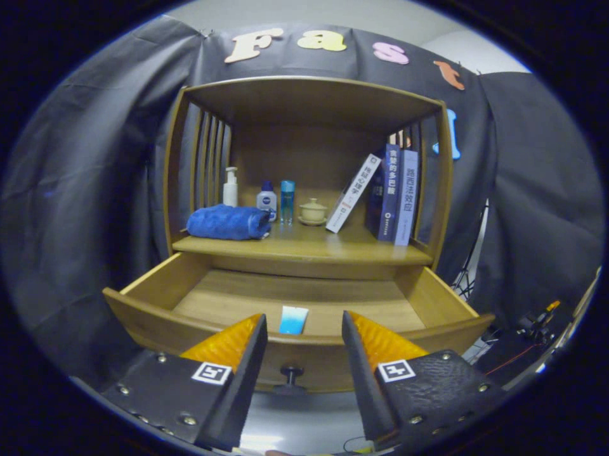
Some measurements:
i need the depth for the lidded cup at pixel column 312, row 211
Approx. 57.9 cm

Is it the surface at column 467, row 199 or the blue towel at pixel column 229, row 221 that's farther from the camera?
The surface at column 467, row 199

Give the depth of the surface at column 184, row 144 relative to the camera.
Approx. 63.8 cm

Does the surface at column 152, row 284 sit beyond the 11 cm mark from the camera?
Yes

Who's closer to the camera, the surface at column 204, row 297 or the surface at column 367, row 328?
The surface at column 367, row 328

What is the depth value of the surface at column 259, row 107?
Approx. 43.8 cm

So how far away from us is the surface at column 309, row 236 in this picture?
Approx. 47.9 cm

